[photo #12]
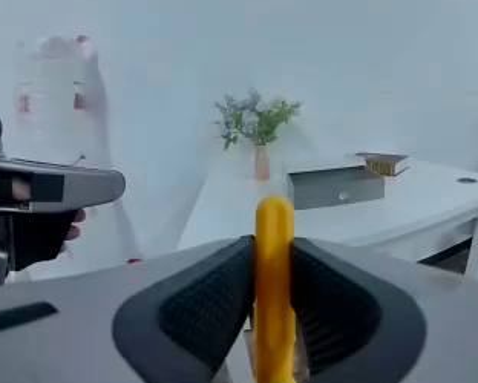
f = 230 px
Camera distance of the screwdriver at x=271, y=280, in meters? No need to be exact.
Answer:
0.11 m
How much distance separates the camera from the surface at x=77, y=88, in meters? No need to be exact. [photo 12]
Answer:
0.73 m
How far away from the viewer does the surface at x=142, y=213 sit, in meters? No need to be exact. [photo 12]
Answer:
1.04 m
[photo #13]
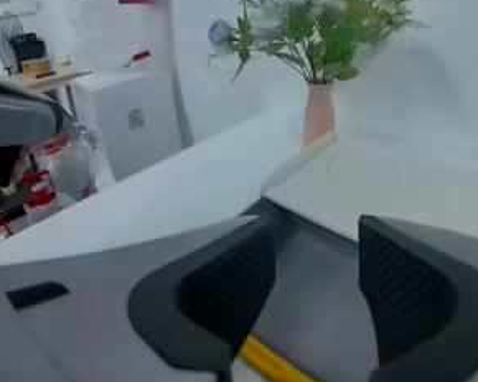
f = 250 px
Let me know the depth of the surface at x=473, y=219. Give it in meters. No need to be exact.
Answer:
0.16 m
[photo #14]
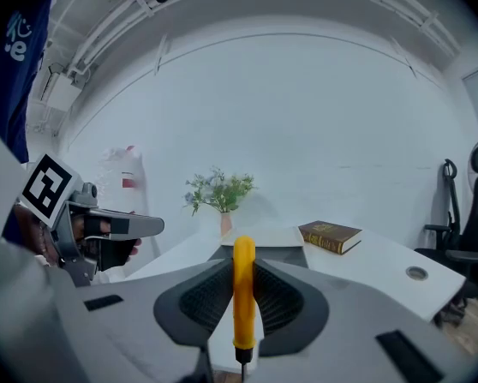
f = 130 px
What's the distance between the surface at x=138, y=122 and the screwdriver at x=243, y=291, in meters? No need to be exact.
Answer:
1.31 m
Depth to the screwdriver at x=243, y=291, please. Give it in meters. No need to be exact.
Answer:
0.09 m
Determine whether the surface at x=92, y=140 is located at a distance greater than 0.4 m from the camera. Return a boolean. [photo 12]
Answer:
True
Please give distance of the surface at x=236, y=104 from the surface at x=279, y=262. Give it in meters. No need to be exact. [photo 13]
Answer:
0.55 m
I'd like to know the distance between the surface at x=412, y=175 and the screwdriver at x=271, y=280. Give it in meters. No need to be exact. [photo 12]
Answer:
0.81 m
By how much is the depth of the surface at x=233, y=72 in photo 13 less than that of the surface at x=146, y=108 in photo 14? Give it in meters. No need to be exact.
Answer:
0.19 m
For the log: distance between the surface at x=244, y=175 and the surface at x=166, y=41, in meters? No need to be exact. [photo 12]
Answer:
0.66 m
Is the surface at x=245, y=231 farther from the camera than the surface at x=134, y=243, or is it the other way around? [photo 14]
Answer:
The surface at x=245, y=231
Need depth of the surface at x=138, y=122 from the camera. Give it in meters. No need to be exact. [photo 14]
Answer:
0.86 m
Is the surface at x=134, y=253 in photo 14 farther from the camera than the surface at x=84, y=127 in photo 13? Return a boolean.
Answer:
False
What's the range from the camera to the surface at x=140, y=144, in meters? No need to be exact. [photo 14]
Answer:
0.85 m
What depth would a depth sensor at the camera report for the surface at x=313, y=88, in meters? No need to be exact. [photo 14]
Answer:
0.59 m
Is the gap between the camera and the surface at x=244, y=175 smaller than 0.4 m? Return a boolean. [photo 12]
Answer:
False
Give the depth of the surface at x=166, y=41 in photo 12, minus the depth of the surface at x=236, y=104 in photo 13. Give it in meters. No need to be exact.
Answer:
0.11 m
